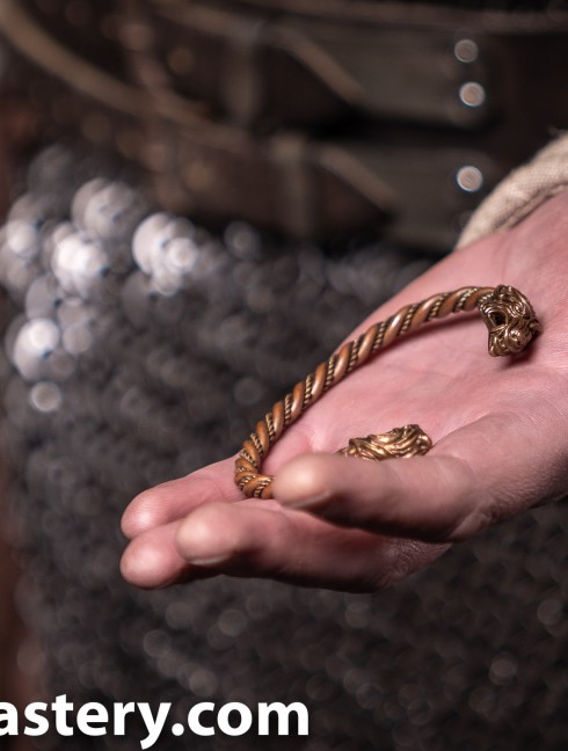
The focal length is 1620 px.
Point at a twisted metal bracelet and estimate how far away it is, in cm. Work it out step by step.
Position in the image: (357, 351)
Endpoints: (234, 476), (522, 293)
Size in pixels = sqrt((522 - 234)^2 + (476 - 293)^2) = 341 px
Real size ≈ 6.3 cm
Depth = focal length * real size / size in pixels = 1620 * 6.3 / 341 = 29.9 cm
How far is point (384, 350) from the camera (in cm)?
32.2
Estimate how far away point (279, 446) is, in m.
0.300
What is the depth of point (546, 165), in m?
0.332
